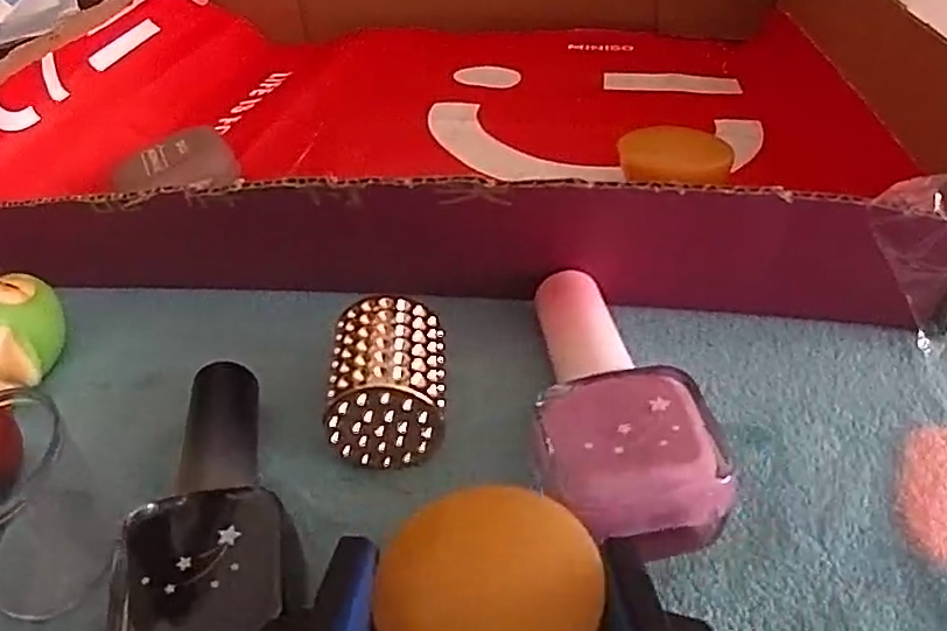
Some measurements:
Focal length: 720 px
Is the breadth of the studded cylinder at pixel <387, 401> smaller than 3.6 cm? yes
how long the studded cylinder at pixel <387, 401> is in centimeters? ~3.8 cm
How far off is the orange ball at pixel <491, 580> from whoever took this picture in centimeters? ~10.7 cm
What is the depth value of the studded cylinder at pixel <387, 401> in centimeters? ~14.1 cm
